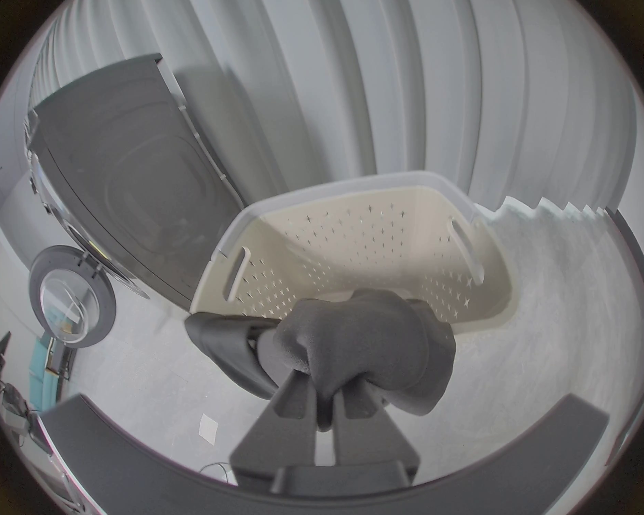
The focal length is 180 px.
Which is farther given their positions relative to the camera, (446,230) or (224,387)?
(224,387)

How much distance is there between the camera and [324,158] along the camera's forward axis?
610 millimetres

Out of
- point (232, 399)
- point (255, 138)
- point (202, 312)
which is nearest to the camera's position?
point (202, 312)

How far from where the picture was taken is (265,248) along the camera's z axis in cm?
37.8

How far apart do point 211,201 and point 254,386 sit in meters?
0.503

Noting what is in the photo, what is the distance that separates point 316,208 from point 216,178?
39.2 centimetres

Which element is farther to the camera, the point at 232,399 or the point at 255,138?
the point at 255,138

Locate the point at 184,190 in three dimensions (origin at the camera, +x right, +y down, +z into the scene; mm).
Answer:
(-364, -177, 383)

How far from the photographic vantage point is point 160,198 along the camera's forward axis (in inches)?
12.61

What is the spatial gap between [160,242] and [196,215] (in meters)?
0.130

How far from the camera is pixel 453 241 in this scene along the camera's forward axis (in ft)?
0.775

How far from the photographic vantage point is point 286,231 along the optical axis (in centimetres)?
37.8

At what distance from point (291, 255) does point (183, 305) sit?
31.4cm

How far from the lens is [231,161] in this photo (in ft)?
1.850

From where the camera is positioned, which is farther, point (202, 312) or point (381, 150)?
point (381, 150)

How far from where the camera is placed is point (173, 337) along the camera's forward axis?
632 millimetres

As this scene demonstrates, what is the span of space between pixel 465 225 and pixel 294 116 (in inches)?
23.41

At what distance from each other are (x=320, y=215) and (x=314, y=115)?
41.3cm

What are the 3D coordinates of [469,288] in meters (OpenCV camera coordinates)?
(0.198, 0.043, 0.197)

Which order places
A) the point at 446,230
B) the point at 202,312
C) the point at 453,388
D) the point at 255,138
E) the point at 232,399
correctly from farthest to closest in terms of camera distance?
the point at 255,138 → the point at 232,399 → the point at 453,388 → the point at 446,230 → the point at 202,312

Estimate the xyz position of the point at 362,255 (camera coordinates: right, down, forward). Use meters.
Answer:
(0.094, -0.004, 0.409)

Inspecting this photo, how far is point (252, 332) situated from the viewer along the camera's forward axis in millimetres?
167

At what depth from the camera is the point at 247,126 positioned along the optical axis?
0.509m
